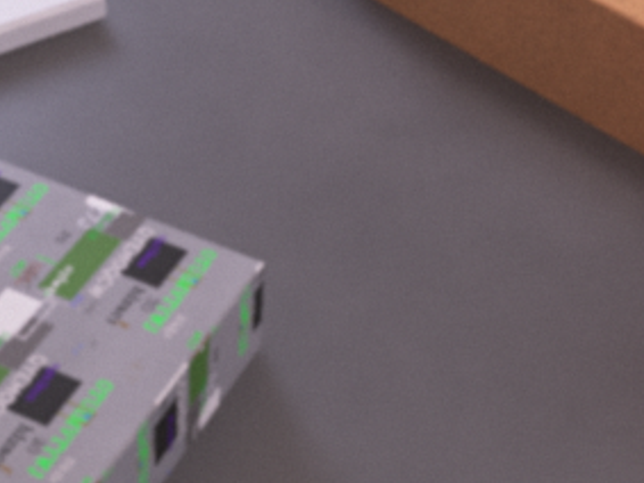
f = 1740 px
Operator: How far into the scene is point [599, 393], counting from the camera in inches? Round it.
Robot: 19 inches
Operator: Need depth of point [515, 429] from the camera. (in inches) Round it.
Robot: 19 inches
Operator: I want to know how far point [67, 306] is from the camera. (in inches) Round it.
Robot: 18 inches
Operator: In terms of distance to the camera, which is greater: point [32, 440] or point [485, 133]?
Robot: point [485, 133]
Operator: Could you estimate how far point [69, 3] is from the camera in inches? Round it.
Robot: 23 inches
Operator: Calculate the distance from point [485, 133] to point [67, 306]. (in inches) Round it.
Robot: 7 inches
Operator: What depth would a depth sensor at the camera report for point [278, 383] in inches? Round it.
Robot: 19 inches
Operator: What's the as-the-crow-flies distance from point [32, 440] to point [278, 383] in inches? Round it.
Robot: 3 inches
